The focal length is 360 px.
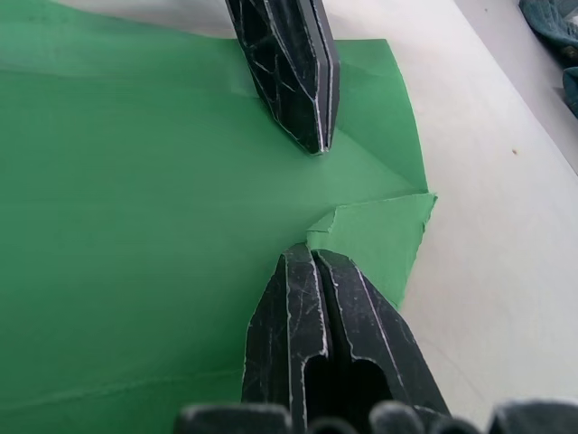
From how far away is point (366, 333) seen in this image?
62mm

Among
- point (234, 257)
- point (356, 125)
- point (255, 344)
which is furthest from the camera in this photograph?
point (356, 125)

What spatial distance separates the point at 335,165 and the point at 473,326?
73 mm

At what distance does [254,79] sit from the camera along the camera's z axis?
0.399 feet

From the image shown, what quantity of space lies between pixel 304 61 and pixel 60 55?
0.08 metres

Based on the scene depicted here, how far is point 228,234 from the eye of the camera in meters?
0.10

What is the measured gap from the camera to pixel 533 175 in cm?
18.9

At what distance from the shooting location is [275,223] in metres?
0.11

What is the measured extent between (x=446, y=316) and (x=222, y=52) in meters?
0.12

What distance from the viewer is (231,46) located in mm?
135

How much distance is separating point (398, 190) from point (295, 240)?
47 mm

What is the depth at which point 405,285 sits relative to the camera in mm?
113

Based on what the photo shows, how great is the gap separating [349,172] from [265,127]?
34 mm

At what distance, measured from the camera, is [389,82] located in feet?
0.51

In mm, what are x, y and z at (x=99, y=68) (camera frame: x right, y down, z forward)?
(-61, -47, 113)

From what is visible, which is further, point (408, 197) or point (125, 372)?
point (408, 197)

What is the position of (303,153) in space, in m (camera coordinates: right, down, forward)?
(0.005, -0.021, 0.119)

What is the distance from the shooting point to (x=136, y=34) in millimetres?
123

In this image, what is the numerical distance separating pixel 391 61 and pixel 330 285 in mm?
130

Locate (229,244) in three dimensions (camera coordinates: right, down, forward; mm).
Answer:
(-17, 9, 101)

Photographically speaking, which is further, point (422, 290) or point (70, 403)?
point (422, 290)

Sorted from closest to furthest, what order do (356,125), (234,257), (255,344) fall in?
(255,344), (234,257), (356,125)

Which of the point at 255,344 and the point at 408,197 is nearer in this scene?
the point at 255,344
